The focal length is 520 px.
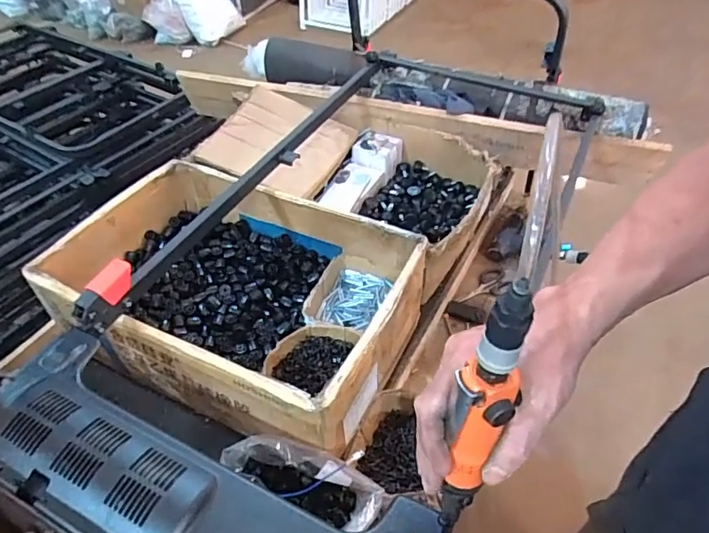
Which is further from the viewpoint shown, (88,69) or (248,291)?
(88,69)

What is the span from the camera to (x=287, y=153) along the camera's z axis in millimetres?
929

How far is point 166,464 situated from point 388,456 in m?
0.34

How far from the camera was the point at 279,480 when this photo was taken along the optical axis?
0.69 m

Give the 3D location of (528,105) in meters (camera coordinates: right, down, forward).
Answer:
(0.353, -0.328, 1.061)

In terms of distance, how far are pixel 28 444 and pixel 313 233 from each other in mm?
531

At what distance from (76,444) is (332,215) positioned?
498mm

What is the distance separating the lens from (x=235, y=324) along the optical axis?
2.892ft

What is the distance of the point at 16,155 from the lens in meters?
1.76

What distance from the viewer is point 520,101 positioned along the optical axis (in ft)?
3.49

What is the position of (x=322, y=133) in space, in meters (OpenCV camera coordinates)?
(-0.070, -0.286, 1.128)

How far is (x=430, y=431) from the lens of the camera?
1.180ft

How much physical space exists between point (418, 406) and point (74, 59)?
100.81 inches

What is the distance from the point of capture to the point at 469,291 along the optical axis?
40.92 inches

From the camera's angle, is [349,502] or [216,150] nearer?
[349,502]

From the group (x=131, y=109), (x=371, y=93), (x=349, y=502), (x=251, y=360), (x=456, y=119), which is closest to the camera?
(x=349, y=502)

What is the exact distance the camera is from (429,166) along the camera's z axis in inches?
44.58

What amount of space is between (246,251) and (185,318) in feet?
0.55

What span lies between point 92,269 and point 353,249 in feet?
1.39

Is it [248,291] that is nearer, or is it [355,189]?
[248,291]

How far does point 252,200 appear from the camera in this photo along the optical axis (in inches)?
37.70

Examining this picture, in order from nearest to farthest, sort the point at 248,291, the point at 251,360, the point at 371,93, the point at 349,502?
the point at 349,502 < the point at 251,360 < the point at 248,291 < the point at 371,93

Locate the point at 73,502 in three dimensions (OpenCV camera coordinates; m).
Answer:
(-0.257, 0.216, 0.481)
